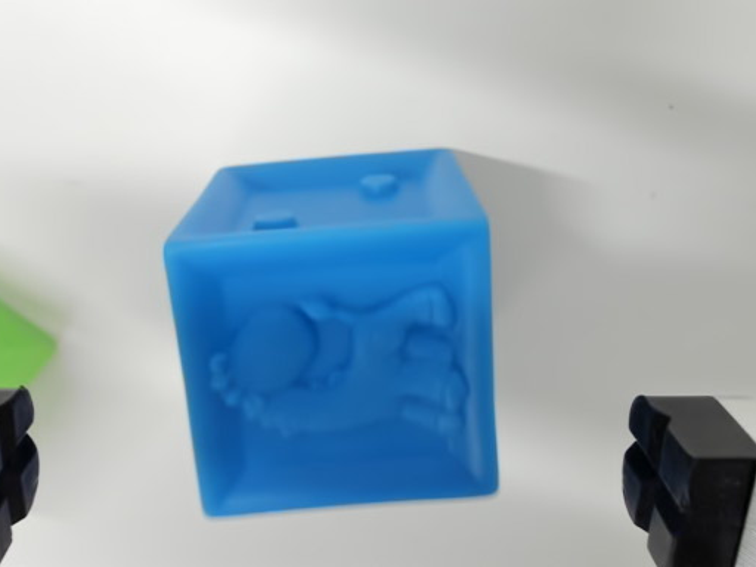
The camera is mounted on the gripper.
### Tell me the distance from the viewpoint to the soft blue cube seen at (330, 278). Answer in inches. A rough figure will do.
5 inches

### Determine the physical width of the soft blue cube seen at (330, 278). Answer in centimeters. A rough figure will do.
5 centimeters

